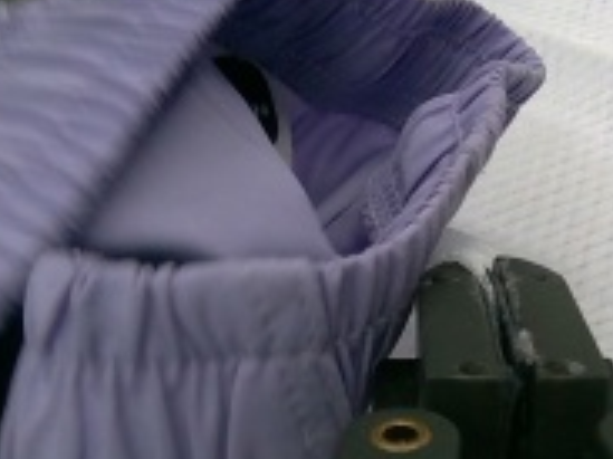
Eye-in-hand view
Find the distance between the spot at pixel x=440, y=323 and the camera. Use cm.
About 8.9 cm.
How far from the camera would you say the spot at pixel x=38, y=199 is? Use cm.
About 8.7 cm.
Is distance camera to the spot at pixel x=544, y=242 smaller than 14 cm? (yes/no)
No.
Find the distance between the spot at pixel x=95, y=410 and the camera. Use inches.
About 3.3 in.
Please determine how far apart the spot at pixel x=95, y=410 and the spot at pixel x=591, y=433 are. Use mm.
About 55 mm.
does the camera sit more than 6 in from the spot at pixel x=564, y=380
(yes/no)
No.
